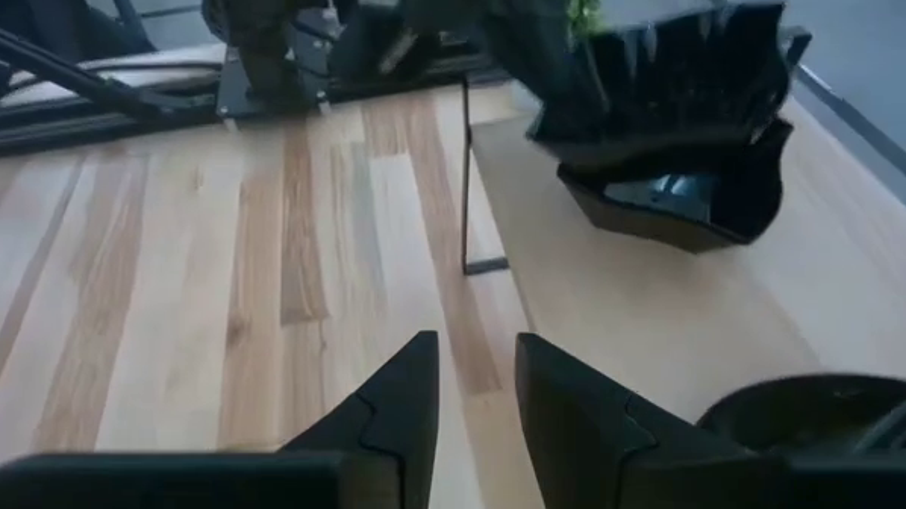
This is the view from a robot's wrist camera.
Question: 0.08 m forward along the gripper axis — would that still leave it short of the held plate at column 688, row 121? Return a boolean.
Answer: True

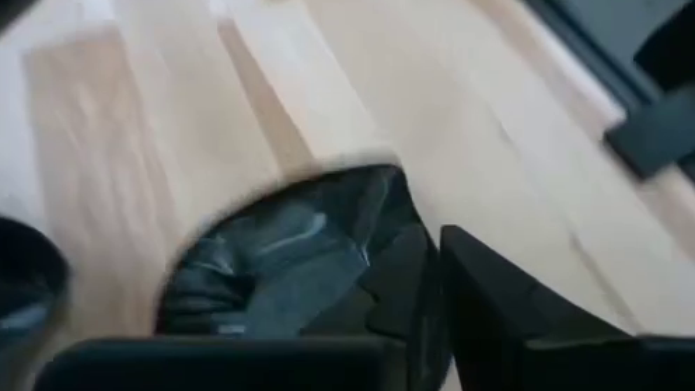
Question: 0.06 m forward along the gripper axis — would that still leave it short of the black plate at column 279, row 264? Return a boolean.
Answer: False

